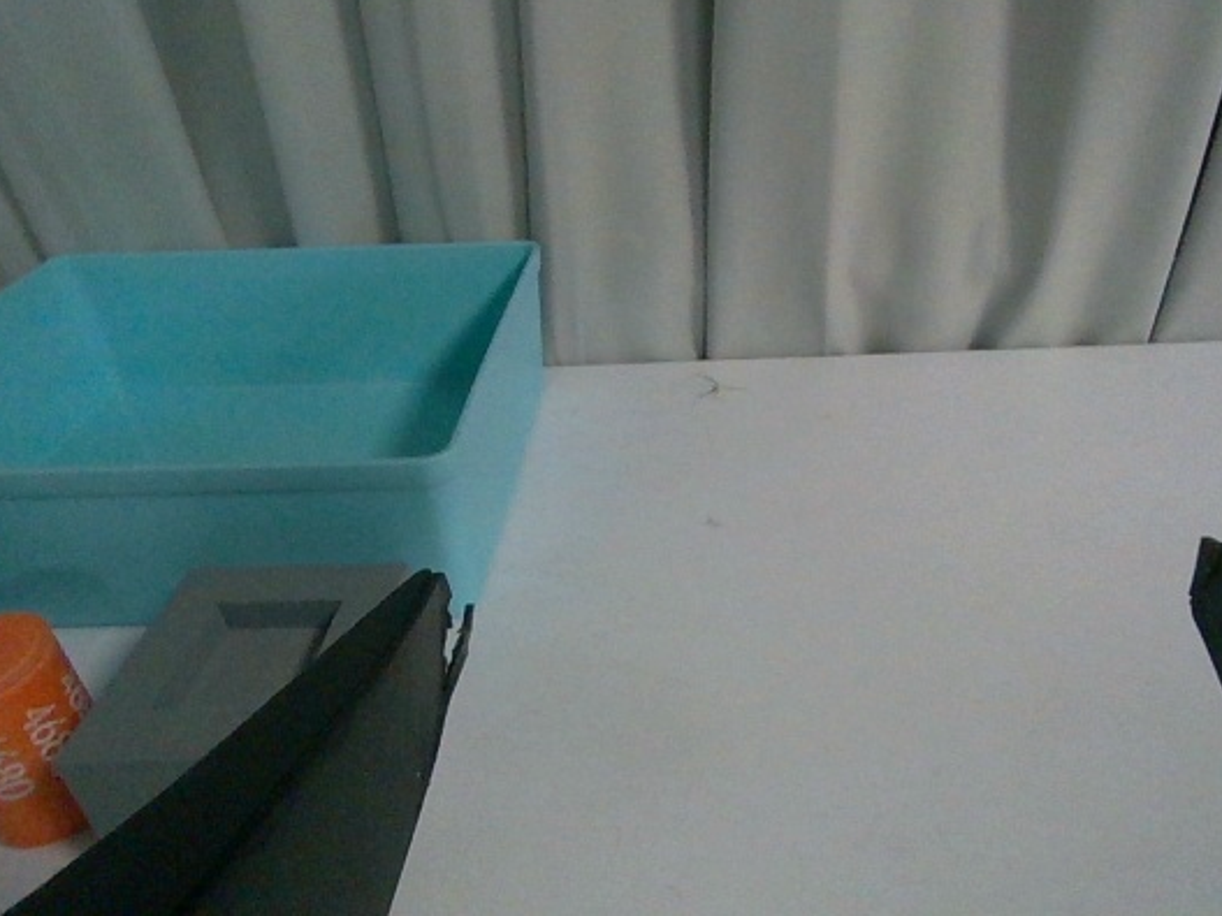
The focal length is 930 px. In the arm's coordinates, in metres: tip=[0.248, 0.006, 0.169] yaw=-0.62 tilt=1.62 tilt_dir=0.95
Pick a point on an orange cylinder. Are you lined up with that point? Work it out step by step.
Orange cylinder: at (26, 696)
Going straight down, the gripper lands: below the image
Offset right in the image ≈ -0.261 m
Offset up in the image ≈ 0.157 m
Image right, in the arm's axes = (cos(yaw), sin(yaw)) = (cos(-0.62), sin(-0.62)) = (0.814, -0.581)
Image up, in the arm's axes = (-sin(yaw), cos(yaw)) = (0.581, 0.814)
Move = offset right * image right + offset up * image up = -0.261 * (0.814, -0.581) + 0.157 * (0.581, 0.814) = (-0.121, 0.279) m
New position = tip + move = (0.248, 0.006) + (-0.121, 0.279) = (0.127, 0.285) m
Distance to move = sqrt((-0.121)^2 + 0.279^2) = 0.304 m
Lined up (within 0.02 m)? 0.304 >= 0.02, so no
